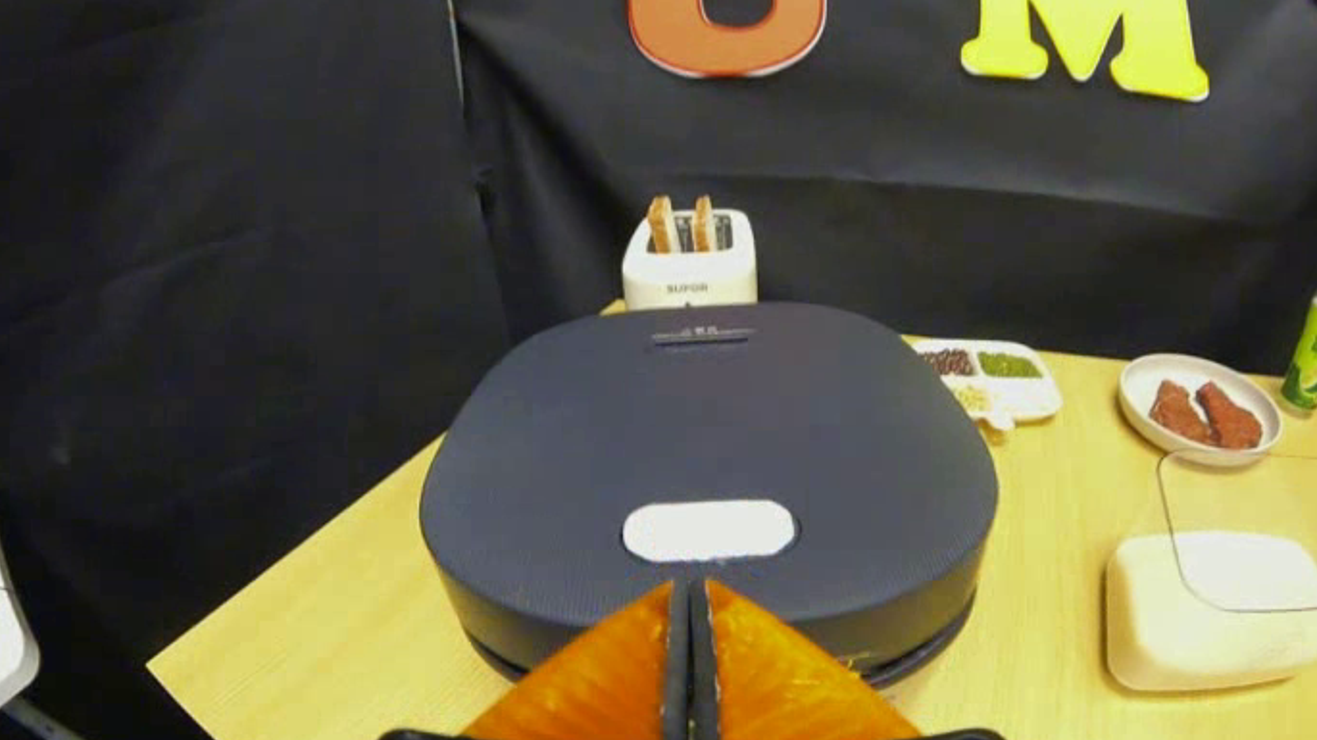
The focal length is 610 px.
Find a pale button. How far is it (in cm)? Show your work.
Location: (706, 531)
Edges: (621, 536), (794, 529)
Apparent size = √((794 - 621)² + (536 - 529)²) = 173 px
Real size ≈ 5.2 cm
Distance from the camera = focal length × real size / apparent size = 610 × 5.2 / 173 = 18.3 cm
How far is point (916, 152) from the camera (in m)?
0.70
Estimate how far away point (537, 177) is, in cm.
86.8
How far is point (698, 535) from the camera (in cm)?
17.1
